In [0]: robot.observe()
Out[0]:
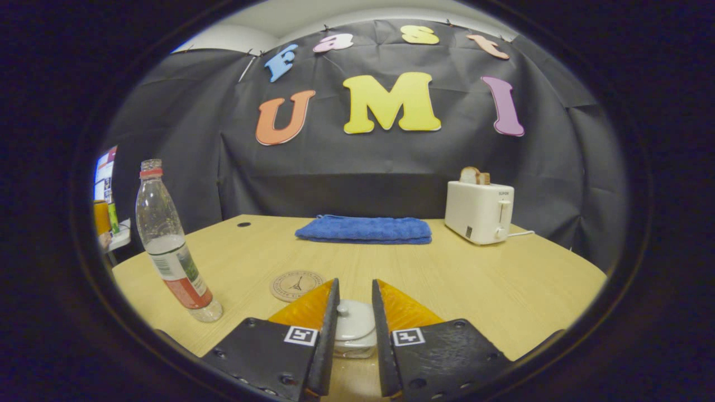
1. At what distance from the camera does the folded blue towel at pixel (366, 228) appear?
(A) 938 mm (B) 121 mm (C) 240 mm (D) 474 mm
D
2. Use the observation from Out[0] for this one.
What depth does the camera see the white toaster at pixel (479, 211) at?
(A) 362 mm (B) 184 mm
A
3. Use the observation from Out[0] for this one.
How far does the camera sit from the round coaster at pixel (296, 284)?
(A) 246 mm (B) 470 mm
A
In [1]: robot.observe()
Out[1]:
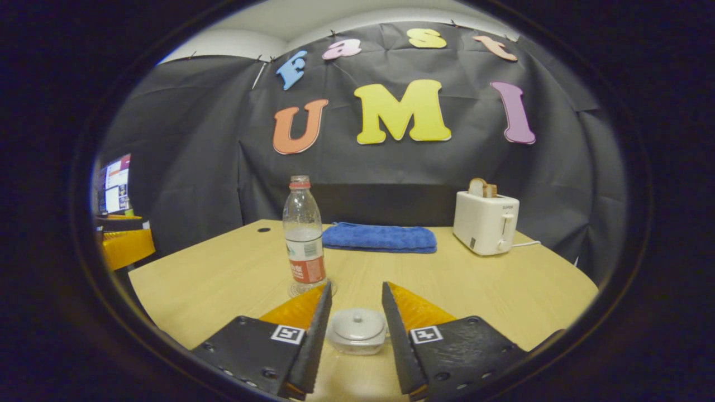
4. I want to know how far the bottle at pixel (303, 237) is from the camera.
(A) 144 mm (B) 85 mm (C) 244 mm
C
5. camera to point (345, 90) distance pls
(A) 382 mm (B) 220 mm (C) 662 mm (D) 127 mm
C
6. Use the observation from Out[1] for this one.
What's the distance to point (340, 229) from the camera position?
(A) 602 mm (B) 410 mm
A
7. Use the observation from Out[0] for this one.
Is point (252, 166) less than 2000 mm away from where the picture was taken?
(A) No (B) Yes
B
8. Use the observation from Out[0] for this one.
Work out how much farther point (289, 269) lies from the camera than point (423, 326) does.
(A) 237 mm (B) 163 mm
A
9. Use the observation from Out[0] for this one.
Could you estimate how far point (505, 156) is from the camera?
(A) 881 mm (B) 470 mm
B
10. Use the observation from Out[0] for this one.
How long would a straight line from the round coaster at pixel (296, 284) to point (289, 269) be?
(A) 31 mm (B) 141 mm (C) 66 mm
C
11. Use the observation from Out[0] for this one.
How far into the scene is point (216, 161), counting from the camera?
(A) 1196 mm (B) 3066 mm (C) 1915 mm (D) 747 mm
D
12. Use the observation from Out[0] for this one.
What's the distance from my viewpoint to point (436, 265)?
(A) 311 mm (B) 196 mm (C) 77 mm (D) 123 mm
A
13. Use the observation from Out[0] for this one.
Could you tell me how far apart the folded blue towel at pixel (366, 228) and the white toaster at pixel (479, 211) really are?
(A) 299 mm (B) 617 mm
A
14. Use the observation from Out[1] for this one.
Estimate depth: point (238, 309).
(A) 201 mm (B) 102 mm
A
